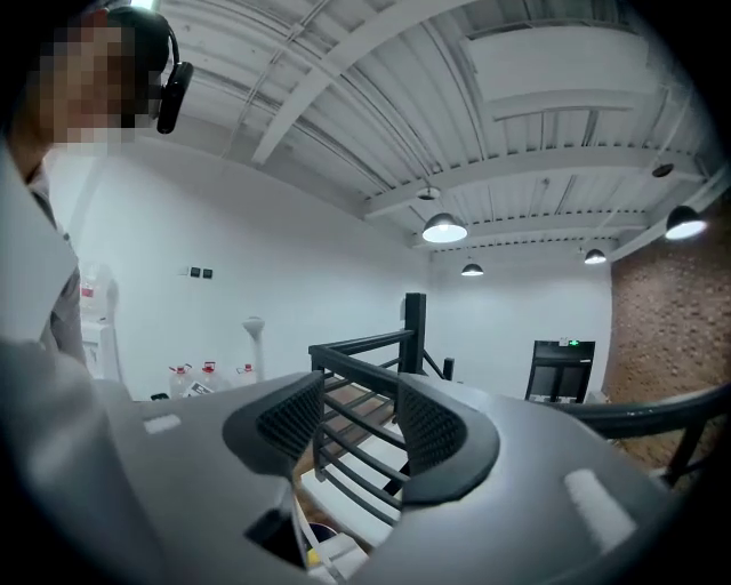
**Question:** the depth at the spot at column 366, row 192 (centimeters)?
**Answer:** Somewhere near 269.3 centimeters.

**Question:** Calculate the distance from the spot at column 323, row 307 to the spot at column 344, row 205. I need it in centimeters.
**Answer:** Roughly 165.8 centimeters.

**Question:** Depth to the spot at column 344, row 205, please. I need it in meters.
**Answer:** Its depth is about 2.620 meters.

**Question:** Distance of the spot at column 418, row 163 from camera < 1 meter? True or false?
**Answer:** False

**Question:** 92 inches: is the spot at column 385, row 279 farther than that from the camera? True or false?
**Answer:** True

